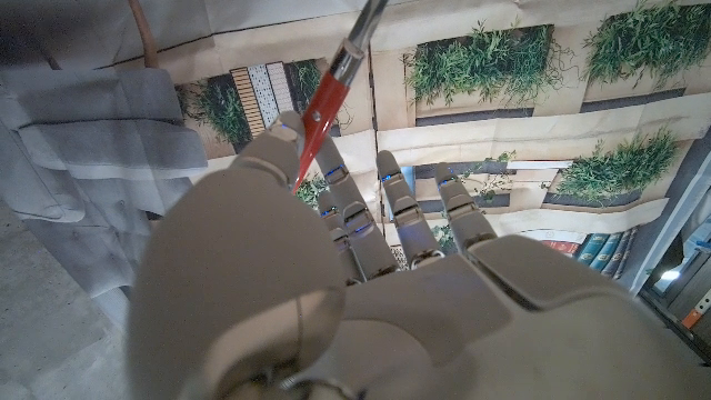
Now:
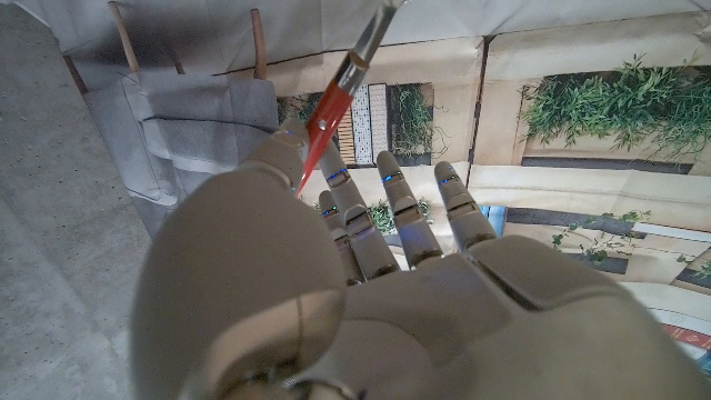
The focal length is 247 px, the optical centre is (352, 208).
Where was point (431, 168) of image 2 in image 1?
[343, 140]
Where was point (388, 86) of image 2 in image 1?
[285, 64]
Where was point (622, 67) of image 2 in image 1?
[472, 32]
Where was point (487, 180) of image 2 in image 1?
[392, 144]
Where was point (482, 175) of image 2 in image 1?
[388, 139]
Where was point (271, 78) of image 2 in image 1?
[164, 66]
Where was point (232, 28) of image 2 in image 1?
[109, 14]
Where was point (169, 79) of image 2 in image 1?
[42, 77]
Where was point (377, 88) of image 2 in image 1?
[274, 67]
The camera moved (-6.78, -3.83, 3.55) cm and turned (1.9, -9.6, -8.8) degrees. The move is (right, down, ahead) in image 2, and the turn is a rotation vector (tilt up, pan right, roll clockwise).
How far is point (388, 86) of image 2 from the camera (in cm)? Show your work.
Same point in image 1: (285, 64)
Lens distortion: small, but non-square pixels can throw off triangulation
Estimated depth ≈ 40.9 cm
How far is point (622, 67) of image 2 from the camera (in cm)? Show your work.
Same point in image 1: (472, 32)
Lens distortion: small, but non-square pixels can throw off triangulation
Estimated depth ≈ 33.6 cm
